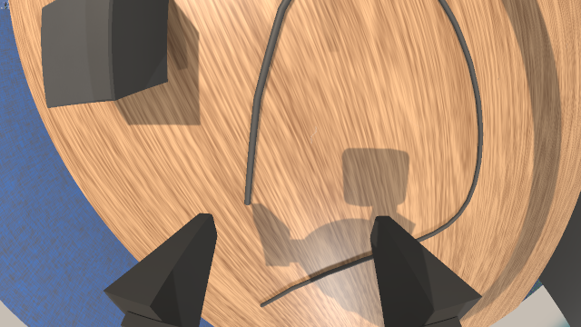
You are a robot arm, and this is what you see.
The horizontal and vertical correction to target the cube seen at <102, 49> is 6.8 cm left and 7.8 cm up.
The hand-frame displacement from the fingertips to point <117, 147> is 11.5 cm left, 2.0 cm up and 3.9 cm forward.
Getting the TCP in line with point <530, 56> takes 17.9 cm right and 9.5 cm up.
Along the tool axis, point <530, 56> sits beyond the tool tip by 5.5 cm.
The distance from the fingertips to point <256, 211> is 5.5 cm.
